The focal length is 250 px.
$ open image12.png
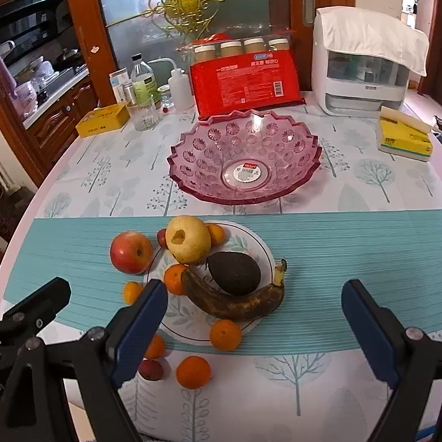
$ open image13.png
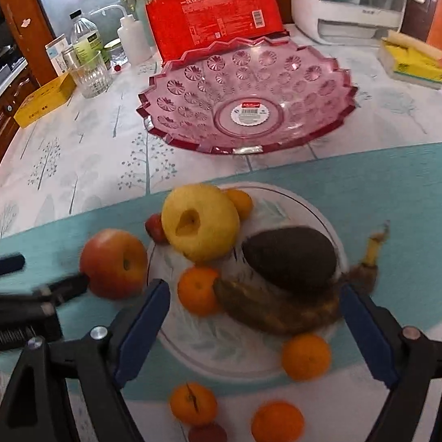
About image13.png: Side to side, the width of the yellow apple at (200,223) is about 0.07 m.
